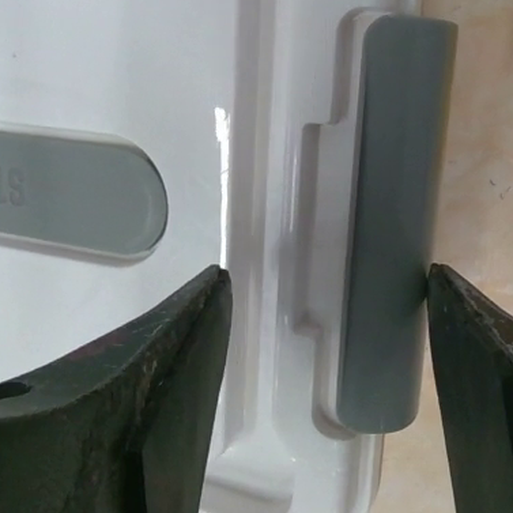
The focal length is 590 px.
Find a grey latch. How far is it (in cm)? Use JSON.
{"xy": [410, 42], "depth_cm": 13.0}
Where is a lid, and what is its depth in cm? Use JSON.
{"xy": [53, 29], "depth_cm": 15.7}
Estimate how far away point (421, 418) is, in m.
0.316
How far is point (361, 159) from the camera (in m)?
0.137
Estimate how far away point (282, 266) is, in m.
0.148
